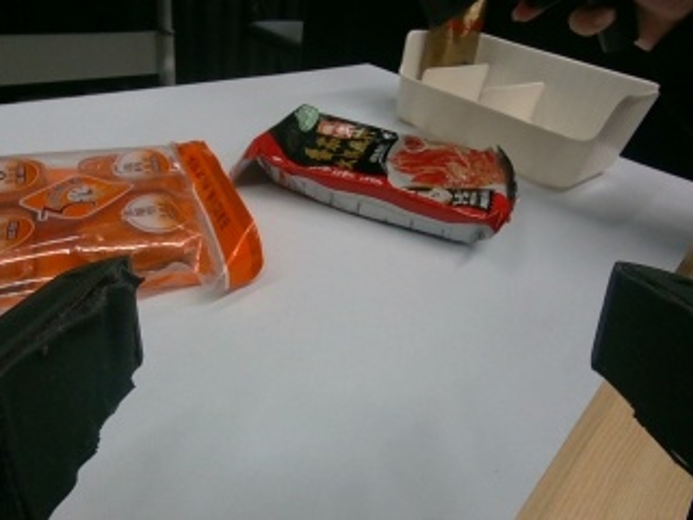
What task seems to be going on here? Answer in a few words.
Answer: Sorting packaged food into a container
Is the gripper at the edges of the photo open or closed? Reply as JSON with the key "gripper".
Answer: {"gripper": "open"}
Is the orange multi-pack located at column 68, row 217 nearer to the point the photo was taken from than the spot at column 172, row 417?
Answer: no
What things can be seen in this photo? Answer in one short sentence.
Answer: There is an orange multi-pack, a red and black food packet, a cream divided container with something gold at it, part of a hand, and two dark gripper jaws around a white tabletop.
